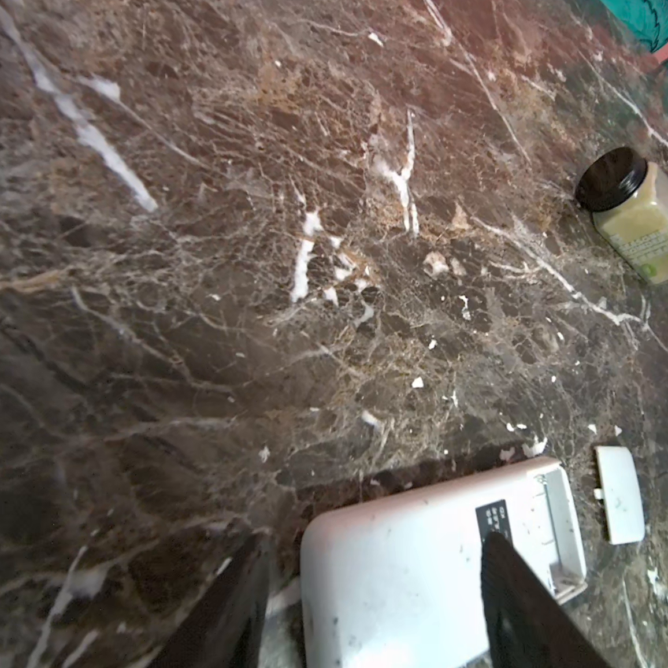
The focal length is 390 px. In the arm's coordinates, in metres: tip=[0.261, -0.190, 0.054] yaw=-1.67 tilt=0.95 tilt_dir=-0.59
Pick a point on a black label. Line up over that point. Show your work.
Black label: at (493, 520)
Going straight down, the gripper lands at: (314, 541)
Gap right in the image ≈ 0.074 m
Gap up in the image ≈ 0.001 m
Image right, in the arm's axes = (cos(yaw), sin(yaw)) = (cos(-1.67), sin(-1.67)) = (-0.099, -0.995)
Image up, in the arm's axes = (-sin(yaw), cos(yaw)) = (0.995, -0.099)
Move = gap right · image right + gap up · image up = 0.074 · (-0.099, -0.995) + 0.001 · (0.995, -0.099) = (-0.006, -0.074) m
Target = tip + move = (0.261, -0.190) + (-0.006, -0.074) = (0.255, -0.264) m
Distance to move = √((-0.006)² + (-0.074)²) = 0.074 m
Lined up before moving (within 0.02 m)? 0.074 ≥ 0.02, so no
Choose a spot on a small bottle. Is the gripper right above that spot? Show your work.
Small bottle: at (655, 231)
Going straight down, the gripper lands at: (314, 541)
Gap right in the image ≈ 0.247 m
Gap up in the image ≈ 0.169 m
Image right, in the arm's axes = (cos(yaw), sin(yaw)) = (cos(-1.67), sin(-1.67)) = (-0.099, -0.995)
Image up, in the arm's axes = (-sin(yaw), cos(yaw)) = (0.995, -0.099)
Move = gap right · image right + gap up · image up = 0.247 · (-0.099, -0.995) + 0.169 · (0.995, -0.099) = (0.144, -0.262) m
Target = tip + move = (0.261, -0.190) + (0.144, -0.262) = (0.405, -0.452) m
Distance to move = √(0.144² + (-0.262)²) = 0.299 m
Lined up (within 0.02 m)? 0.299 ≥ 0.02, so no
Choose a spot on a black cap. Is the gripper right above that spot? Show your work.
Black cap: at (612, 178)
Going straight down, the gripper lands at: (314, 541)
Gap right in the image ≈ 0.206 m
Gap up in the image ≈ 0.197 m
Image right, in the arm's axes = (cos(yaw), sin(yaw)) = (cos(-1.67), sin(-1.67)) = (-0.099, -0.995)
Image up, in the arm's axes = (-sin(yaw), cos(yaw)) = (0.995, -0.099)
Move = gap right · image right + gap up · image up = 0.206 · (-0.099, -0.995) + 0.197 · (0.995, -0.099) = (0.176, -0.224) m
Target = tip + move = (0.261, -0.190) + (0.176, -0.224) = (0.437, -0.414) m
Distance to move = √(0.176² + (-0.224)²) = 0.285 m
Lined up (within 0.02 m)? 0.285 ≥ 0.02, so no
